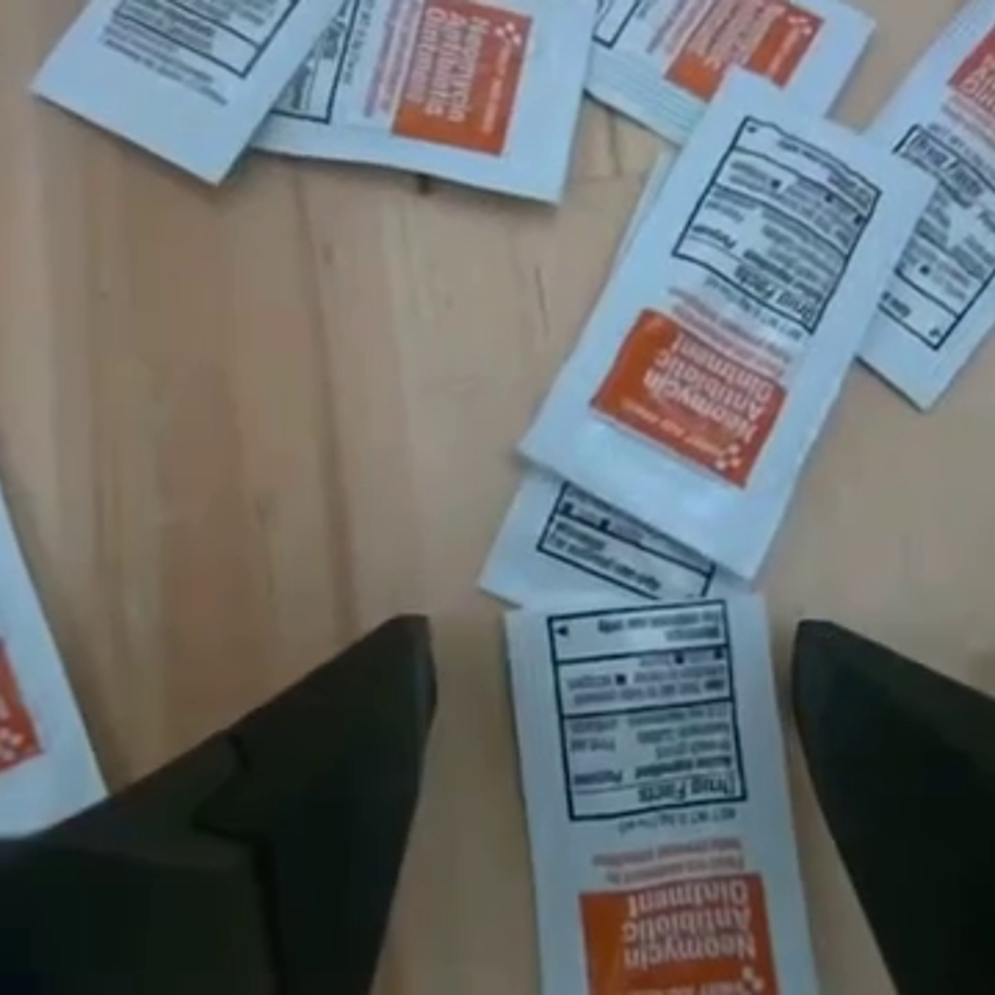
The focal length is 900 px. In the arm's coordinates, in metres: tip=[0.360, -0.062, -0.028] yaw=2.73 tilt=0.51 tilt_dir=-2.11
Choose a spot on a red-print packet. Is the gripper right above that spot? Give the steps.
Red-print packet: at (645, 695)
Going straight down, the gripper lands at: (612, 652)
Offset right in the image: about 0.002 m
Offset up in the image: about -0.005 m
Image right, in the arm's axes = (cos(yaw), sin(yaw)) = (cos(2.73), sin(2.73)) = (-0.916, 0.400)
Image up, in the arm's axes = (-sin(yaw), cos(yaw)) = (-0.400, -0.916)
Move = offset right * image right + offset up * image up = 0.002 * (-0.916, 0.400) + (-0.005) * (-0.400, -0.916) = (0.000, 0.005) m
Target = tip + move = (0.360, -0.062) + (0.000, 0.005) = (0.360, -0.057) m
Length of the move = sqrt(0.000^2 + 0.005^2) = 0.005 m
Lined up (within 0.02 m)? 0.005 < 0.02, so yes
